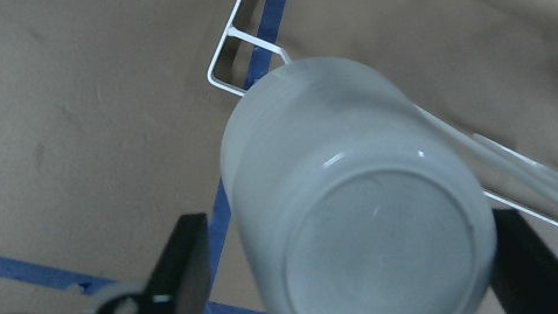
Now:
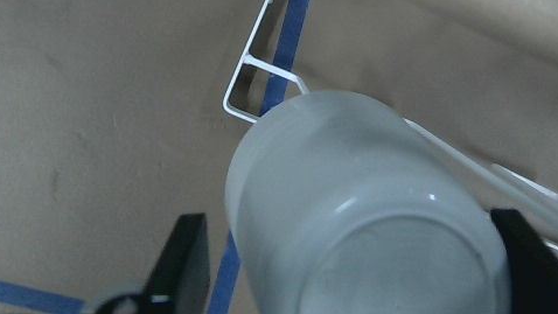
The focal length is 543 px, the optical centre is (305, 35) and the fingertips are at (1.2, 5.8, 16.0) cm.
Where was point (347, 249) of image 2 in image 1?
[331, 203]
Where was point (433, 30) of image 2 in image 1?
[415, 3]
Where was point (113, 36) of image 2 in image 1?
[96, 9]
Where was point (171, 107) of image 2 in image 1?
[154, 80]
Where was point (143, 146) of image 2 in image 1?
[127, 118]
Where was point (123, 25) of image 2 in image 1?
out of view
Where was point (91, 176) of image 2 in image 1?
[76, 149]
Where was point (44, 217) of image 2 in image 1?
[30, 190]
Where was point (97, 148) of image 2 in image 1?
[81, 121]
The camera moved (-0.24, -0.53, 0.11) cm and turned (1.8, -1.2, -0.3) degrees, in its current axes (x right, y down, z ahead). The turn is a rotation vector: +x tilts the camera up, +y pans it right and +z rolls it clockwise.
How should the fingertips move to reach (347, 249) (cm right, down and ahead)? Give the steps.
In image 1: (331, 203)
Lens distortion: small
With the camera's turn undone = (331, 203) rotated by (-1.8, 1.2, 0.3) degrees = (342, 222)
Disparity in y = 222 - 249 = -27 px
Pixels from centre = 222 - 35 = 187 px
Depth = (focal length * move down - pixels from centre * move ahead) / disparity = (543 * (-0.53) - 187 * 0.11) / (-27) = (-287.79 - 20.57) / (-27) = -308.36 / (-27) = 11.4 cm
Right of the camera = (x - centre x) * depth / focal length = (347 - 305) * 11.4 / 543 = 0.9 cm
Down from the camera = (y - centre y) * depth / focal length = (249 - 35) * 11.4 / 543 = 4.5 cm
Offset = (right, down, depth) - fingertips = (0.9, 4.5, 11.4) - (1.2, 5.8, 16.0) = (-0.3, -1.3, -4.6) cm
Would closing now pinch that exact spot? maybe
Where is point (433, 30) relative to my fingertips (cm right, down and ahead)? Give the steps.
In image 1: (415, 3)
Lens distortion: small
With the camera's turn undone = (415, 3) rotated by (-1.8, 1.2, 0.3) degrees = (427, 21)
Disparity in y = 21 - 30 = -9 px, too small to triangulate
Depth by eye ≈ 27.8 cm
Right of the camera = (x - centre x) * depth / focal length = (433 - 305) * 27.8 / 543 = 6.6 cm
Down from the camera = (y - centre y) * depth / focal length = (30 - 35) * 27.8 / 543 = -0.3 cm
Offset = (right, down, depth) - fingertips = (6.6, -0.3, 27.8) - (1.2, 5.8, 16.0) = (5.4, -6.1, 11.8) cm
Would closing now pinch that exact spot? no
